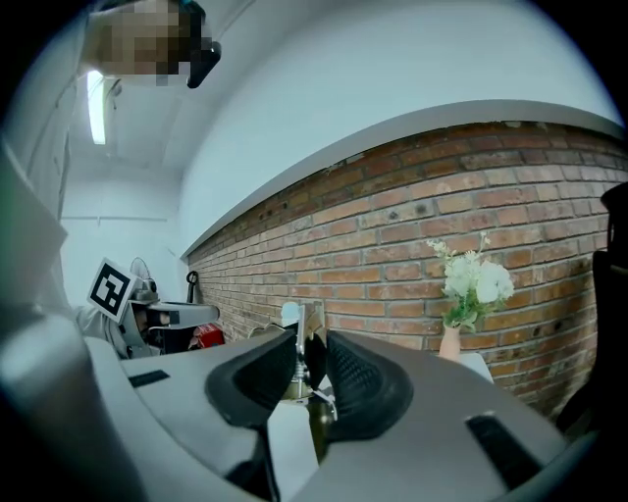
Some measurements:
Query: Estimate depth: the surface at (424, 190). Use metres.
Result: 0.357 m
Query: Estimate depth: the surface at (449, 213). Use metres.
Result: 0.321 m
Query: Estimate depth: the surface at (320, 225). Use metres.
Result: 0.572 m
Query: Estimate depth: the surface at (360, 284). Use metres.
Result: 0.485 m
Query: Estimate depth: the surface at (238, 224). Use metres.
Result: 0.943 m
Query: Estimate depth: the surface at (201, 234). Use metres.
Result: 1.075 m
